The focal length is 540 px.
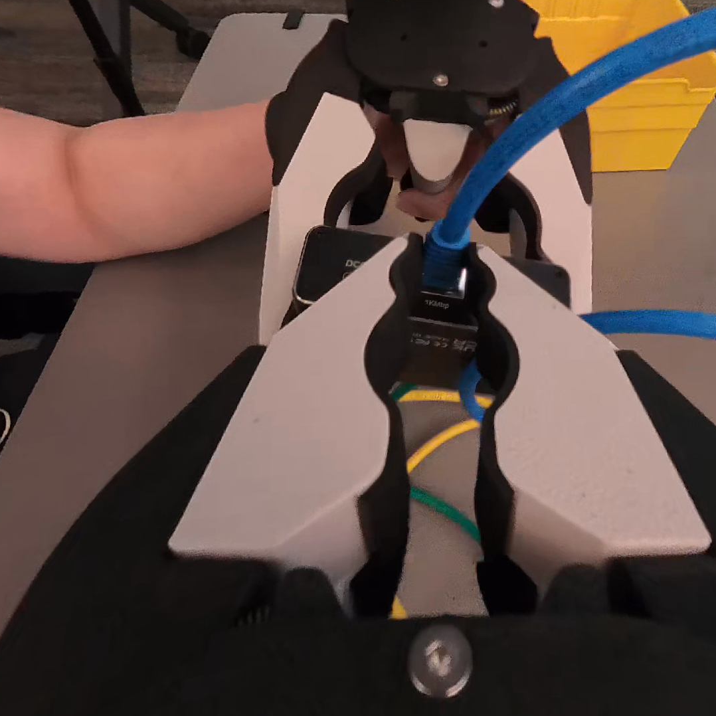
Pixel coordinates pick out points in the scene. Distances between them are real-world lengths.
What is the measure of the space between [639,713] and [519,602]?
27.4cm

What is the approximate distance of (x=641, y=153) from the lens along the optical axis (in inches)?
16.69

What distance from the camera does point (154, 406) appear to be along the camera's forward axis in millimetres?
392

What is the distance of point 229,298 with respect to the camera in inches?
16.92

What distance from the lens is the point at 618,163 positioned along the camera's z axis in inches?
17.17

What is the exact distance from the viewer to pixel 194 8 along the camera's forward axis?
84.40 inches

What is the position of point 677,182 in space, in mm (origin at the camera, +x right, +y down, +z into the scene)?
(294, -162, 433)

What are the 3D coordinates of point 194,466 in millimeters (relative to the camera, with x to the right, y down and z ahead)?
(-21, 14, 82)

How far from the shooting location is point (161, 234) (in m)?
0.415

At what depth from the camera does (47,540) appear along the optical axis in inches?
14.05

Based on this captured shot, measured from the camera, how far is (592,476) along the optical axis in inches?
2.80

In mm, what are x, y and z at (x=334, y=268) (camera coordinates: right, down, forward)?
(-6, -27, 156)

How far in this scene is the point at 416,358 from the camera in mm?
154
